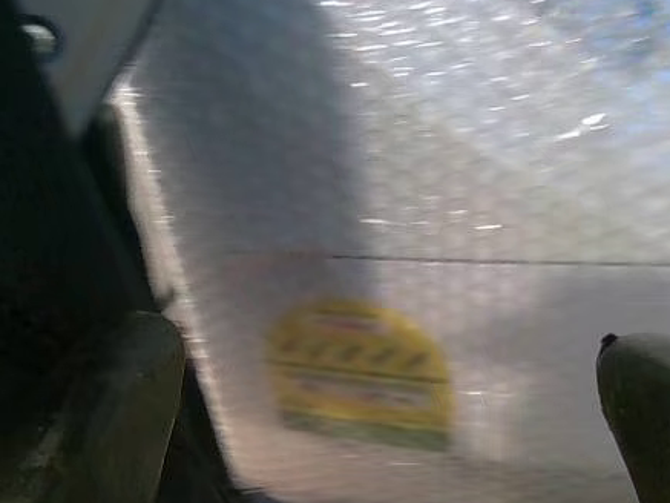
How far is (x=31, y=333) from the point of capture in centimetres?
8.7

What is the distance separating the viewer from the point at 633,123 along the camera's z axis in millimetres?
180

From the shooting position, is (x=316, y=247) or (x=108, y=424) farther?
(x=316, y=247)

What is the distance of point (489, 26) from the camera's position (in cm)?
17.7

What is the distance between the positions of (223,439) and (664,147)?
22.8cm

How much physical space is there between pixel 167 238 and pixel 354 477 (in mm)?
141

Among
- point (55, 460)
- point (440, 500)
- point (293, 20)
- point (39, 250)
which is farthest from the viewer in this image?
point (440, 500)

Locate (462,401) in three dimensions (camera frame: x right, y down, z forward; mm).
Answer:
(50, 59, 243)

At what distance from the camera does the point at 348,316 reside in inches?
9.18

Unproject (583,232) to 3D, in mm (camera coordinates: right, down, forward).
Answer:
(79, -6, 197)

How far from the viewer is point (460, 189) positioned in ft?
0.648

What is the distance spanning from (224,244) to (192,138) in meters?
0.041

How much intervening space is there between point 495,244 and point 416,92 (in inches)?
2.21

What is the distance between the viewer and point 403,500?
11.28 inches

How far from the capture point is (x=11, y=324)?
0.277 feet

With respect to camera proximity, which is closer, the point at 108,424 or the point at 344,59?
the point at 108,424

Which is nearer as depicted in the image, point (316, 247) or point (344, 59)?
point (344, 59)

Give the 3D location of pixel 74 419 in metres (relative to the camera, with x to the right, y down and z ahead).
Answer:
(-0.029, 0.019, 0.068)

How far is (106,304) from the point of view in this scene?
0.099 meters

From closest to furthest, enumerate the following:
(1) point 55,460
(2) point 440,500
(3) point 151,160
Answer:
(1) point 55,460, (3) point 151,160, (2) point 440,500

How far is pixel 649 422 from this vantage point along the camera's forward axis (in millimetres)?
83

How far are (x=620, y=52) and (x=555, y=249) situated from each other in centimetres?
6.1
